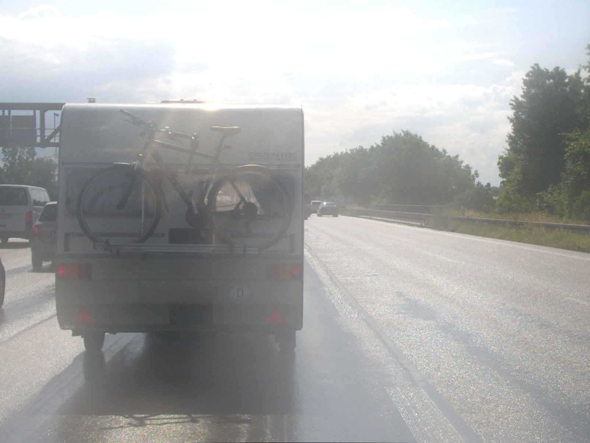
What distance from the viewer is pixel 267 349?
10686 millimetres

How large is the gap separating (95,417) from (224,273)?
7.28 ft

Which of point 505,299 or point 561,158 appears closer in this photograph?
point 505,299

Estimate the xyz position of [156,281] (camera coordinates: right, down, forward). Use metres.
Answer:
(-1.17, 0.50, 10.64)

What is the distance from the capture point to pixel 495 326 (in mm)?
15366

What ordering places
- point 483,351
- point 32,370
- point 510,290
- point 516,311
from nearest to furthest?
1. point 32,370
2. point 483,351
3. point 516,311
4. point 510,290

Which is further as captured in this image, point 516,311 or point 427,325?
point 516,311

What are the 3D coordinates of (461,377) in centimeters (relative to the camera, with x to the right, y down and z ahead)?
(146, 136, 1115)

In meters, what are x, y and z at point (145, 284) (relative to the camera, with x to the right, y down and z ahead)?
(-1.26, 0.53, 10.64)

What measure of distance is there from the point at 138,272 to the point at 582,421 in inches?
154

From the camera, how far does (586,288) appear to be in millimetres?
22108

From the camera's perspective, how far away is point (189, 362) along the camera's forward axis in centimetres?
1159

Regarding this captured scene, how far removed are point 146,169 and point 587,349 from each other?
523 centimetres

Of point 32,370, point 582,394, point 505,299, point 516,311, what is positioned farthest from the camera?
point 505,299

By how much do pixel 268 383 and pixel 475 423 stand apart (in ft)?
7.88

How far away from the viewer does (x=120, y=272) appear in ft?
34.8

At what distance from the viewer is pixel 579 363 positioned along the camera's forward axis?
1202cm

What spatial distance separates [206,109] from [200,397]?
2.58m

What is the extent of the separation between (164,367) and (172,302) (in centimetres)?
78

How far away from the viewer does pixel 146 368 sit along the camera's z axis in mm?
11034

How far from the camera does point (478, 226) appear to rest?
63.6 m

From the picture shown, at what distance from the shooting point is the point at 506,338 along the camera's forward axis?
1377 centimetres

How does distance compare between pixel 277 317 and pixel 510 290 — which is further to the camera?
pixel 510 290
